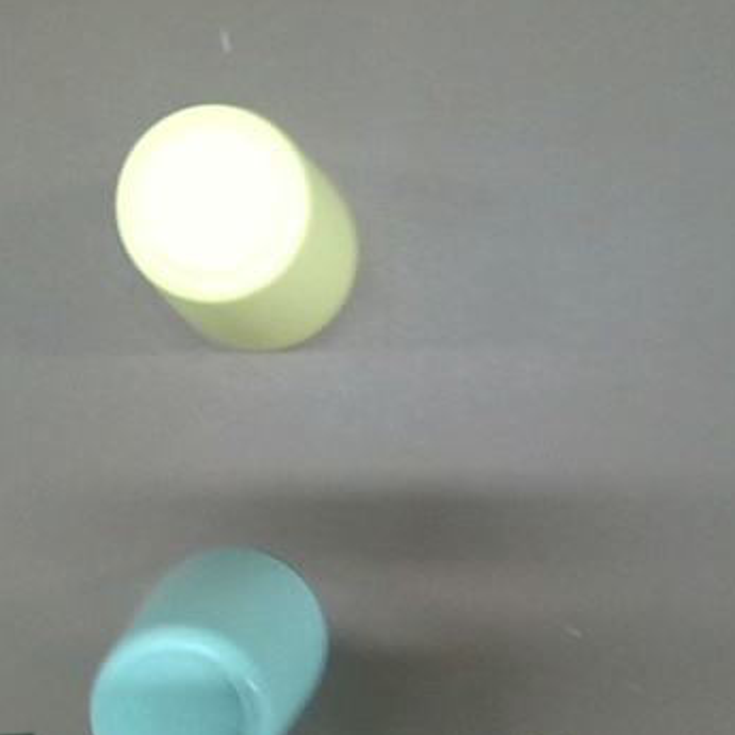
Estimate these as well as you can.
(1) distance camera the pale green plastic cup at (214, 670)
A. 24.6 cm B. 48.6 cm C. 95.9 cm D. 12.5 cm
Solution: A
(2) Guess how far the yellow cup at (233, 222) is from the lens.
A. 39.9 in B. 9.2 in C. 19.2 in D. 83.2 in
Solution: B
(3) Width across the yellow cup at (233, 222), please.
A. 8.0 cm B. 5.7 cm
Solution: B
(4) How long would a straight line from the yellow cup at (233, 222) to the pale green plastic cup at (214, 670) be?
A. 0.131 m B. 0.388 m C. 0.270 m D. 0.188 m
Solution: A
